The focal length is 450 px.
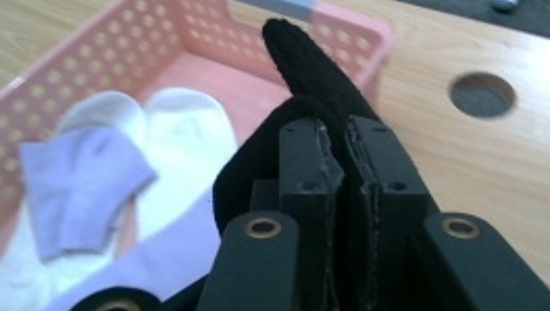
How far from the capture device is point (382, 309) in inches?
3.15

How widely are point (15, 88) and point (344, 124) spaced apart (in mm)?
275

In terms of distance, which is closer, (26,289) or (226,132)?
(26,289)

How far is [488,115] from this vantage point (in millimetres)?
336

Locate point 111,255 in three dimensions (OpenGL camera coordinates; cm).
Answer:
(-10.8, -6.6, -30.9)

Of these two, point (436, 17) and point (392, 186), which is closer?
point (392, 186)

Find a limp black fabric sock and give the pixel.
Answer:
[311,72]

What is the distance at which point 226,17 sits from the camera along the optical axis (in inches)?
14.35

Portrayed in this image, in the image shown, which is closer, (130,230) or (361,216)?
(361,216)

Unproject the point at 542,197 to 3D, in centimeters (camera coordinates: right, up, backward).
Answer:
(17.5, -2.7, -28.9)

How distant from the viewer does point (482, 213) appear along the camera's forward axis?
29.0 cm

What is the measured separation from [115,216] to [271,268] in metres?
0.28

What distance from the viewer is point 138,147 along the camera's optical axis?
1.151 ft

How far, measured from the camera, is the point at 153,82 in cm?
40.1

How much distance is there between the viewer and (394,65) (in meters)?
0.37

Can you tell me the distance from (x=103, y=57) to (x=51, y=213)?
12.1 cm

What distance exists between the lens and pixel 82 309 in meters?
0.06

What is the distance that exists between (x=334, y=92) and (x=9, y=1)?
53.7 centimetres
